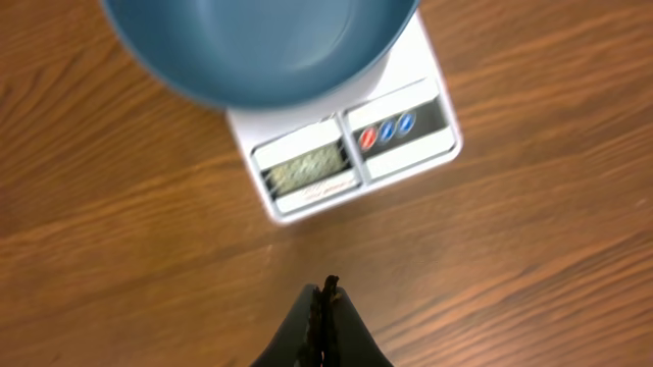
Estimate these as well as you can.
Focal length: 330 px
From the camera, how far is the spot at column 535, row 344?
roughly 10.2 inches
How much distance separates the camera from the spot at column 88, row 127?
roughly 10.8 inches
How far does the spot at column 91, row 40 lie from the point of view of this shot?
roughly 10.6 inches
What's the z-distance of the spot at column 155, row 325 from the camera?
roughly 11.1 inches
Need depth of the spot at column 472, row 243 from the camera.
roughly 10.2 inches
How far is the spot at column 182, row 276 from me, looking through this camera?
roughly 10.9 inches
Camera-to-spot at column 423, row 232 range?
roughly 10.3 inches
